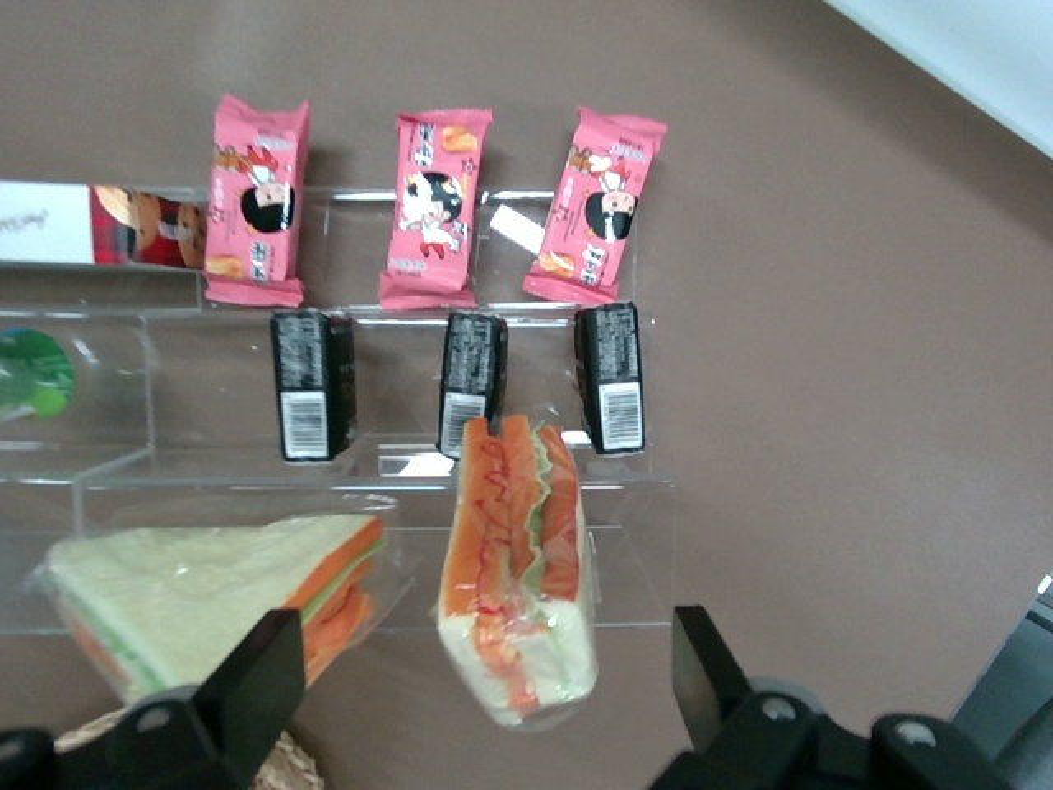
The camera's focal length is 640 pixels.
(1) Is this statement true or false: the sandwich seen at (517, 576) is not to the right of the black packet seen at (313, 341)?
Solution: False.
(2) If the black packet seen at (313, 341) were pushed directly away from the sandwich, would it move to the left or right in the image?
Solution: Left.
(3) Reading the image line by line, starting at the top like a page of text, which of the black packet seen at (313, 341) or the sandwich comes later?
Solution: The sandwich.
